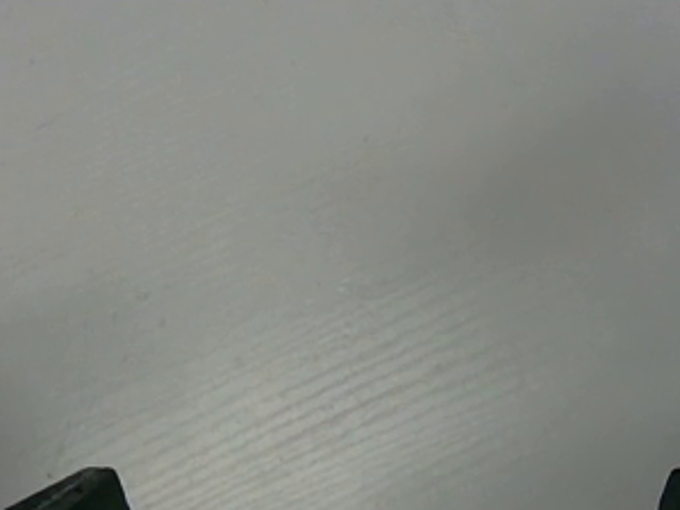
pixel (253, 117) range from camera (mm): 305
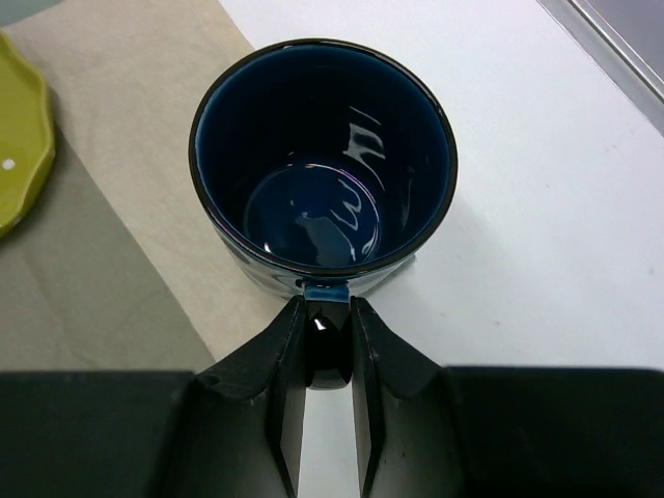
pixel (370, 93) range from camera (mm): 158
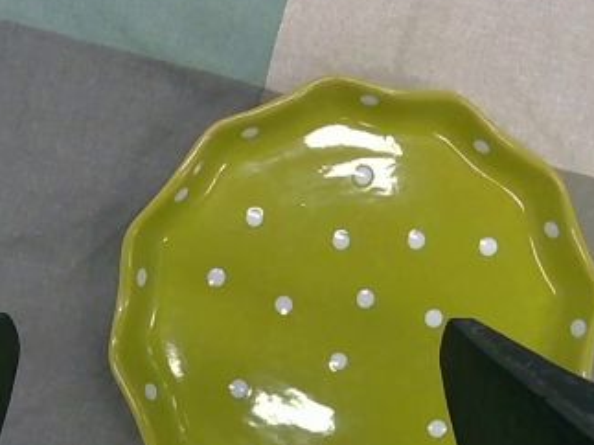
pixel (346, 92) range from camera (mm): 281
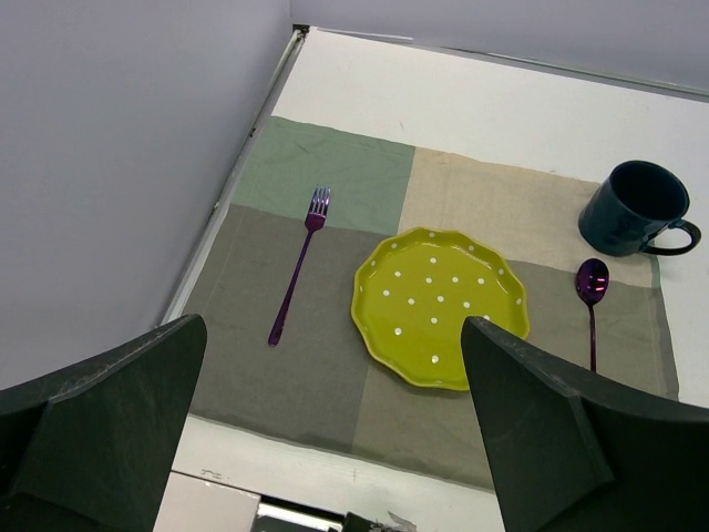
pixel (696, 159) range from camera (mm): 623
